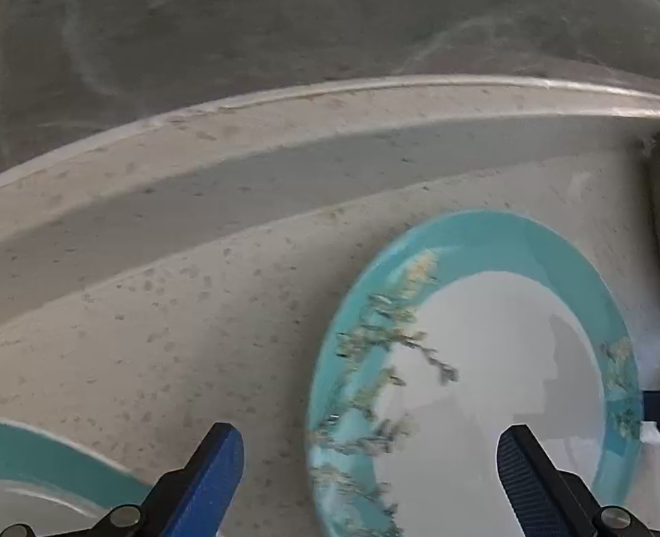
- From this vantage point, how far off is the speckled counter seen at (110, 321)? Give it in cm. No need to be exact.
- 15 cm
- From where this photo was taken, how far away is the spot at (81, 440)? Give it in cm. No need to be exact.
- 13 cm
- Checking: how far is the spot at (407, 402) from my camera right now? Give it in cm. No need to be exact.
- 17 cm
- Depth-wise, how much farther is the spot at (506, 518) than the spot at (310, 533)? Give it in cm. No need to be exact.
- 3 cm
- Is it the spot at (556, 430) or the spot at (185, 378) that's closer to the camera?
- the spot at (185, 378)
- How far does the spot at (611, 468) lie from the point of view of this shot? Give it in cm. No need to be exact.
- 20 cm
